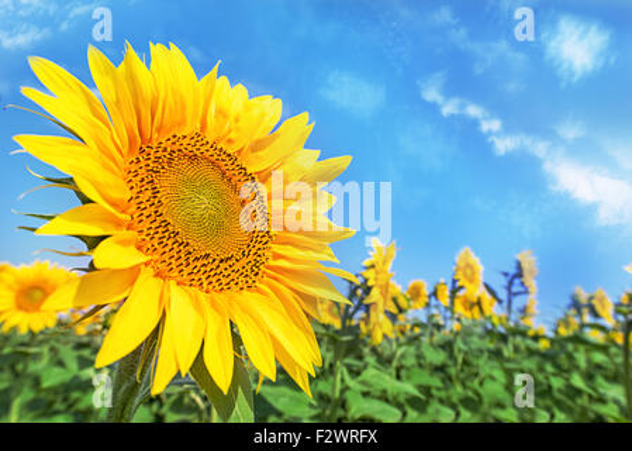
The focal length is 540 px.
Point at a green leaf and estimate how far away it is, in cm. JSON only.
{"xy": [234, 396], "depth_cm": 29.2}
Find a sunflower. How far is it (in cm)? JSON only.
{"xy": [190, 213], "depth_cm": 32.8}
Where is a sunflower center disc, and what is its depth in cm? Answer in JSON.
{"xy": [197, 214], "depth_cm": 33.1}
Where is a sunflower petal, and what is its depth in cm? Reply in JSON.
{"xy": [218, 344], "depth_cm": 29.0}
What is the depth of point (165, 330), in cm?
27.2
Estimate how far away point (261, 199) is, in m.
0.35
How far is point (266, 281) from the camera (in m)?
0.34
